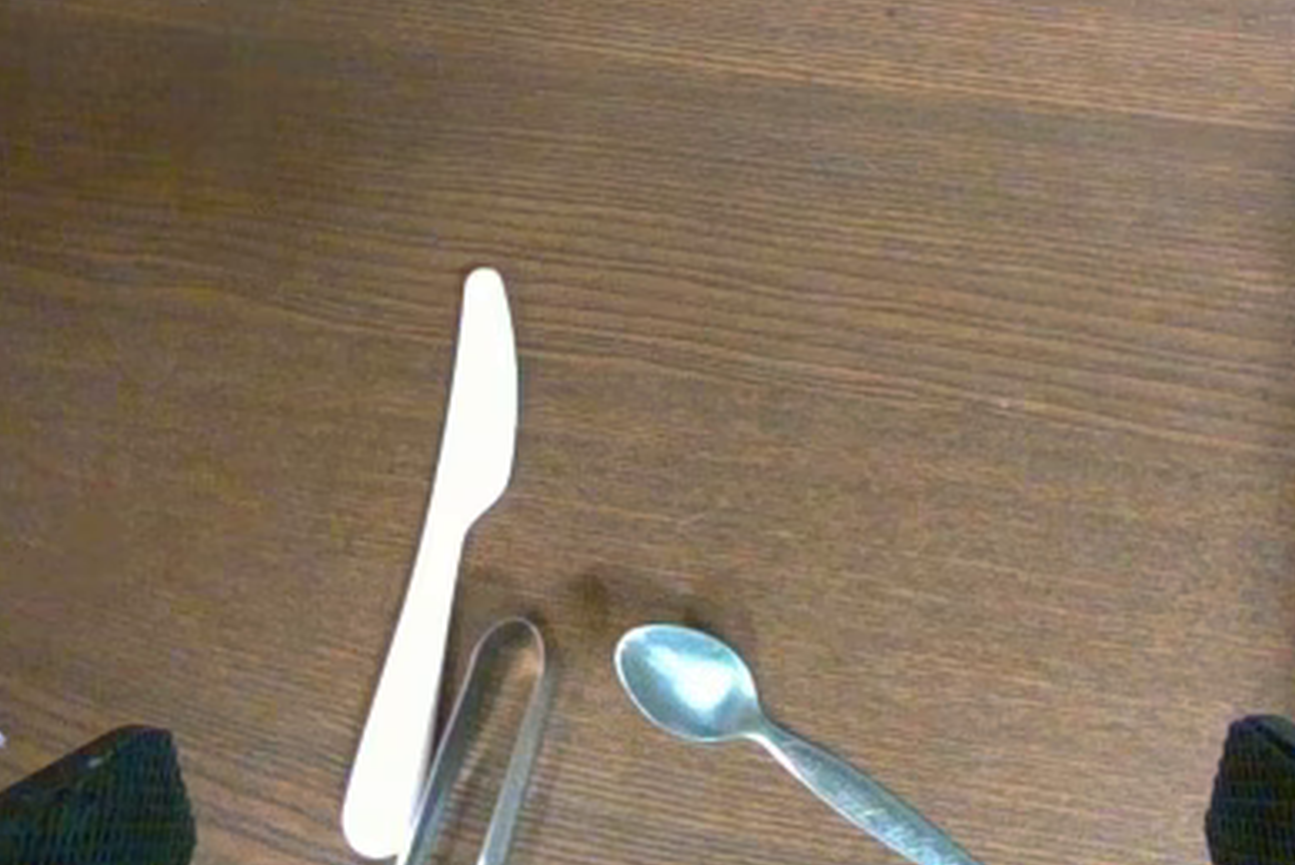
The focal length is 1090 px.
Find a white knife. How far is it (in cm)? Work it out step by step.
Pixel: (478, 445)
Endpoints: (375, 855), (507, 296)
Size in pixels = √((507 - 375)² + (855 - 296)²) = 574 px
Physical size ≈ 17.2 cm
Distance from the camera = focal length × physical size / size in pixels = 1090 × 17.2 / 574 = 32.7 cm
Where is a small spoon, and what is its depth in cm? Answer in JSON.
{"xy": [679, 666], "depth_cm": 30.6}
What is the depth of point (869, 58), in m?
0.363
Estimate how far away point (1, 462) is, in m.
0.360
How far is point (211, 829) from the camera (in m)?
0.317
